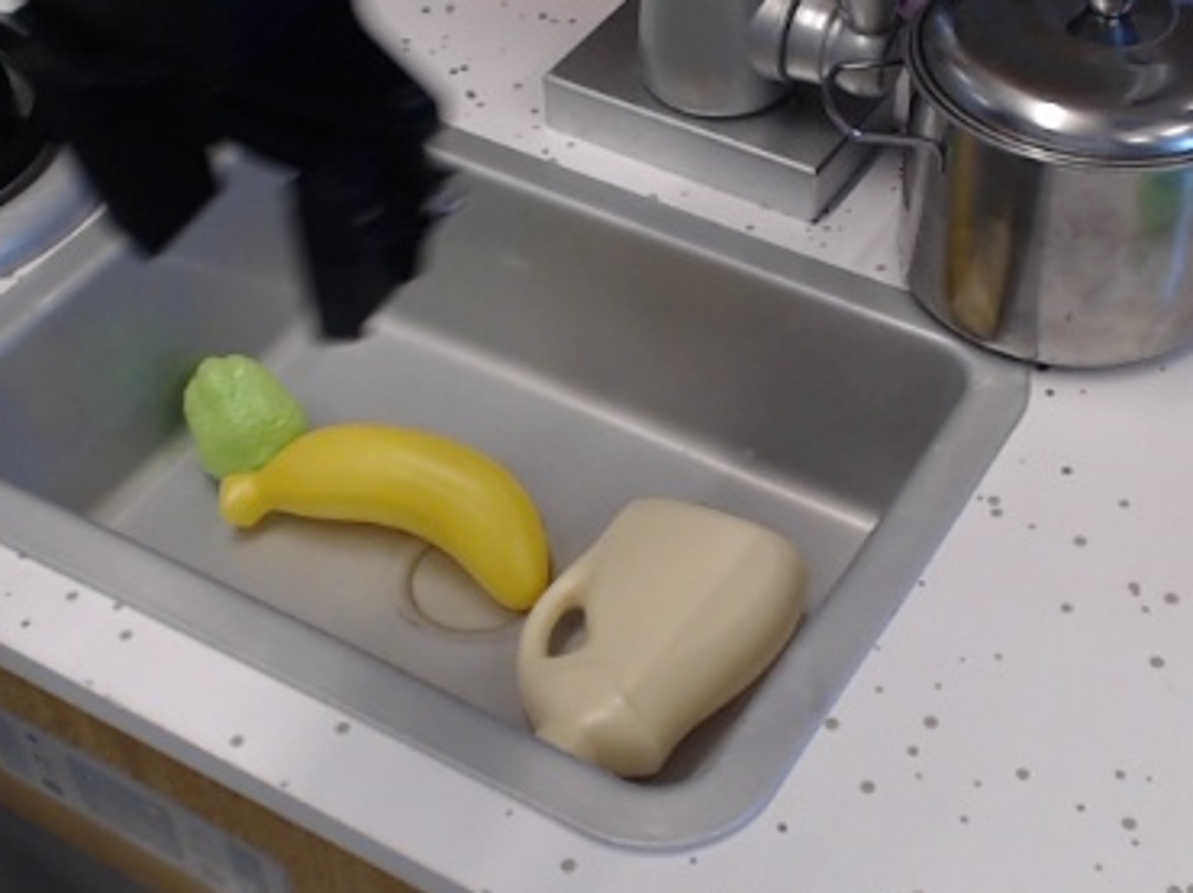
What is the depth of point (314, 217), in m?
0.371
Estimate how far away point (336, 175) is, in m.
0.362
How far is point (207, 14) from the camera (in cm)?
34.9
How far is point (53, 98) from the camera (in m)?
0.390
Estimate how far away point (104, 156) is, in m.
0.406
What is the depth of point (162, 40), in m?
0.360
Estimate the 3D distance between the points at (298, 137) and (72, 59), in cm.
5.1
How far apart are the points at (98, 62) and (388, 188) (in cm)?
7.1
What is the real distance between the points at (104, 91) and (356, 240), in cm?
7.0
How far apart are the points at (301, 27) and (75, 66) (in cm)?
5.4
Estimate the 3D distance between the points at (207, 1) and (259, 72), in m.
0.016
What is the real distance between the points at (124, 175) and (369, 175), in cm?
7.9
